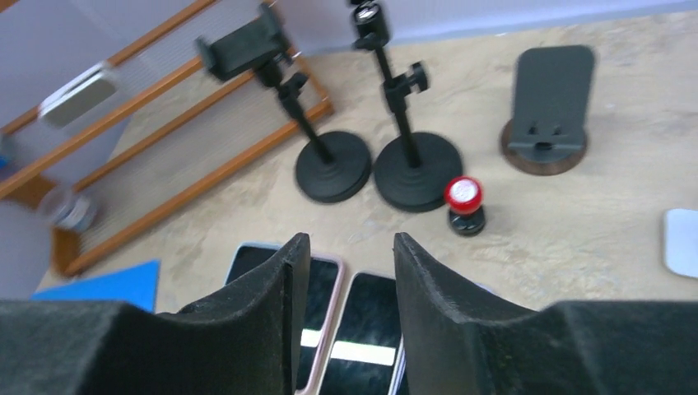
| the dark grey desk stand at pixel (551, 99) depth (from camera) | 0.344 meters |
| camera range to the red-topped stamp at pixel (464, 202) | 0.337 meters |
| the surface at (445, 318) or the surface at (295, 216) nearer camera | the surface at (445, 318) |
